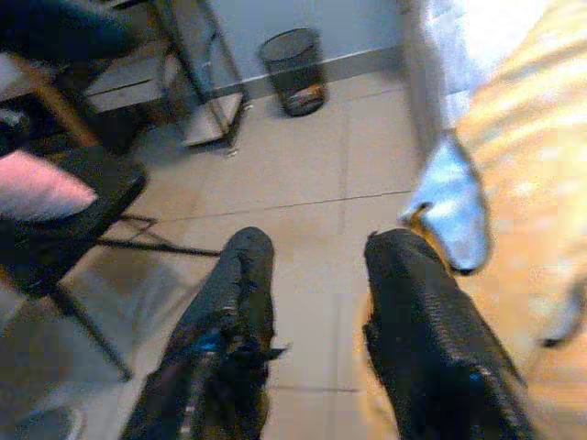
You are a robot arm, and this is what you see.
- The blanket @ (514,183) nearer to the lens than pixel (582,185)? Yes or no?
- No.
